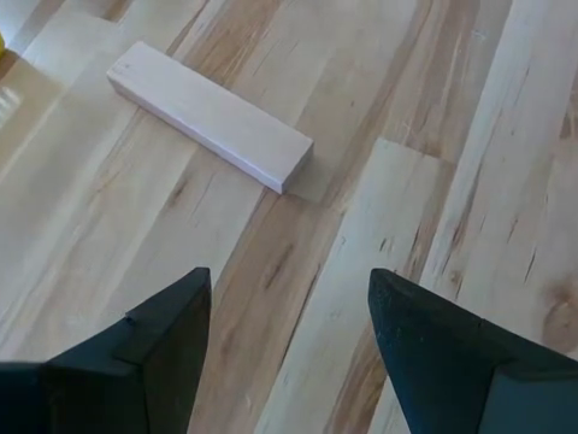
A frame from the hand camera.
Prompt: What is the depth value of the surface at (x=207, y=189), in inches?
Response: 8.1

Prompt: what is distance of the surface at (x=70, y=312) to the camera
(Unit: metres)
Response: 0.181

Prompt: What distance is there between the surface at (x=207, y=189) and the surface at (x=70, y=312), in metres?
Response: 0.091

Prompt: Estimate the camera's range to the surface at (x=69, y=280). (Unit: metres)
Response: 0.187

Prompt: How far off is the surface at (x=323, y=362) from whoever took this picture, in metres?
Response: 0.177

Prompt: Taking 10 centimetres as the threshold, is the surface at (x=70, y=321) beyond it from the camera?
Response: Yes.

